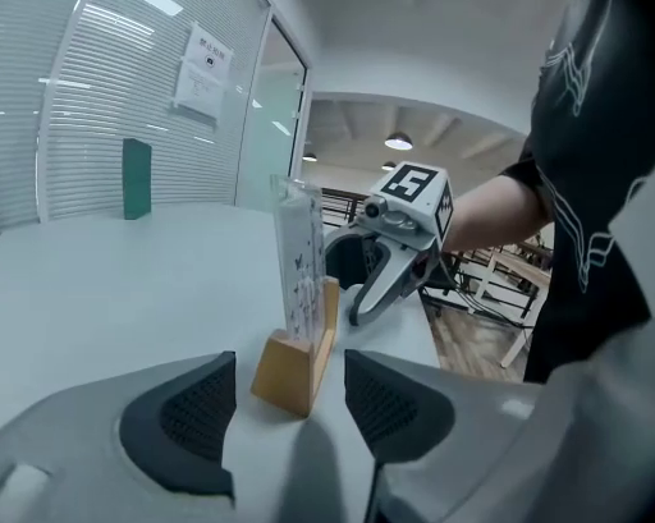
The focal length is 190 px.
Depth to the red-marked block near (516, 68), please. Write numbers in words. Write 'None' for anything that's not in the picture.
None
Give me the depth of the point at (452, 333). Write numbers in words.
One hundred sixty-one centimetres.
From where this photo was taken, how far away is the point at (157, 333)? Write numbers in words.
Twelve centimetres.
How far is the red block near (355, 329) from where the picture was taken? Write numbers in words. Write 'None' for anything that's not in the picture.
None
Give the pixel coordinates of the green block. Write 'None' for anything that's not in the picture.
(137, 180)
